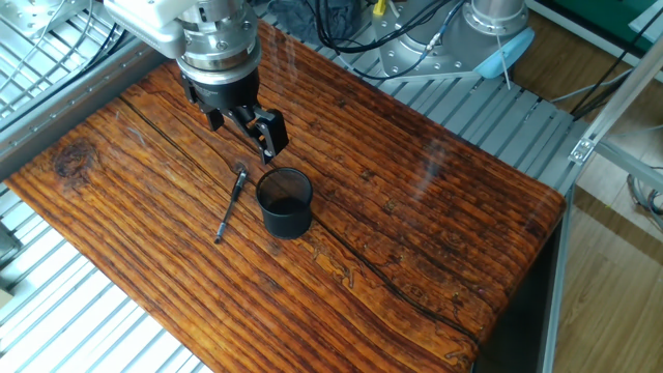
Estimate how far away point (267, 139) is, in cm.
55.7
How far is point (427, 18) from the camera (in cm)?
92.7
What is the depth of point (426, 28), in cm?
94.6
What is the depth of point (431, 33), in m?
0.945
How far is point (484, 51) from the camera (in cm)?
86.4
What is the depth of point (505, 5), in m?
0.777
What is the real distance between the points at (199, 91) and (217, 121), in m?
0.131
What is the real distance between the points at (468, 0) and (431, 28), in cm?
9.7
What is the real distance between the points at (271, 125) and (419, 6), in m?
0.529
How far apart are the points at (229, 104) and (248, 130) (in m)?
0.053
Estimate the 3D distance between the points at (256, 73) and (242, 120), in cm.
6.6
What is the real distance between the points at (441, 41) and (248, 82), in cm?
54.6
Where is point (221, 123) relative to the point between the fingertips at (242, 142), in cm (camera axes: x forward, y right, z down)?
1.3, -3.2, -2.7
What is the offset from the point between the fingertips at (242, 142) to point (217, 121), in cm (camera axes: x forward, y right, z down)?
0.3, -3.6, -2.8
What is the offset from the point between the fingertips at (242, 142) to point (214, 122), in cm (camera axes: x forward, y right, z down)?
0.0, -3.8, -2.7
